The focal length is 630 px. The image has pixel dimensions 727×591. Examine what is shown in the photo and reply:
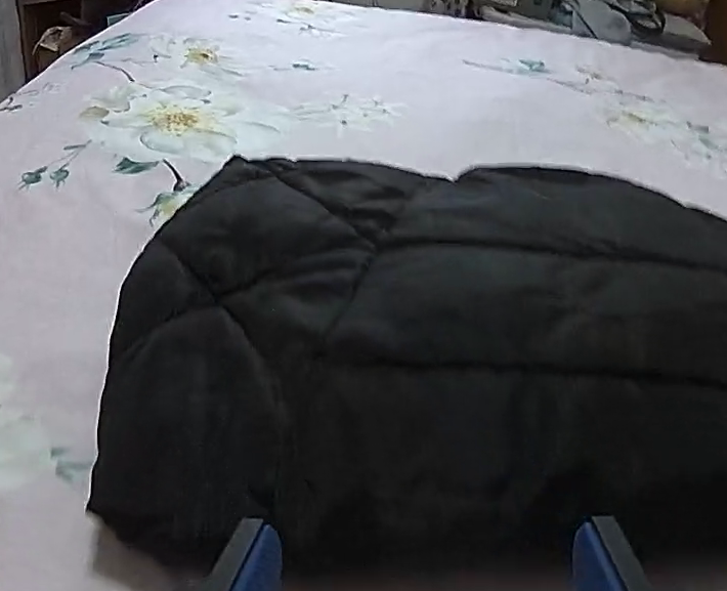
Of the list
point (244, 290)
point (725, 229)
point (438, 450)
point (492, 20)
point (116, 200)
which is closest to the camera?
point (438, 450)

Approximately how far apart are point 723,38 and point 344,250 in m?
1.83

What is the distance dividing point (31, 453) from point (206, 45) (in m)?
0.62

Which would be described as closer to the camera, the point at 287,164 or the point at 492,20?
the point at 287,164

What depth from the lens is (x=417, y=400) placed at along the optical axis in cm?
26.6

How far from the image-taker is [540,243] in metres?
0.32

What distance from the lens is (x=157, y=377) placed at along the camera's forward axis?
0.884 feet

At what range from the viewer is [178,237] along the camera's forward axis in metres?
0.31

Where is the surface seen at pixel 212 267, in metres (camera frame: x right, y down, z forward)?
(-0.072, -0.014, 0.296)

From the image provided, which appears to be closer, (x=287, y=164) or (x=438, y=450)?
(x=438, y=450)

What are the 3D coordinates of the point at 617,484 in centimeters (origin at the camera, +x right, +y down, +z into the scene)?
(11.4, 8.4, 26.0)

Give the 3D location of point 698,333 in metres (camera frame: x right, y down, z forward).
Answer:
(0.164, 0.016, 0.281)

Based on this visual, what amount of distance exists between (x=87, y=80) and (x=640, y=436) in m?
0.63

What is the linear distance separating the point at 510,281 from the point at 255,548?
0.22m

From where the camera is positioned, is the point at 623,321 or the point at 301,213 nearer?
the point at 623,321

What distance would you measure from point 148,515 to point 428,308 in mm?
152

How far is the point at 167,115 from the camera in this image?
1.877ft

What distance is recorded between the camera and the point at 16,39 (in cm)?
139.2

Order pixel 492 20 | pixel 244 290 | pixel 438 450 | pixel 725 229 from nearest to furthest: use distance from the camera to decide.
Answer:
pixel 438 450 < pixel 244 290 < pixel 725 229 < pixel 492 20

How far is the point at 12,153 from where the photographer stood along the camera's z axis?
1.572 ft

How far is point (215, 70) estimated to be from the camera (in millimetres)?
690

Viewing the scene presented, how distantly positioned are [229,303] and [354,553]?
0.409ft

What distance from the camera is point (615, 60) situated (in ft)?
3.28
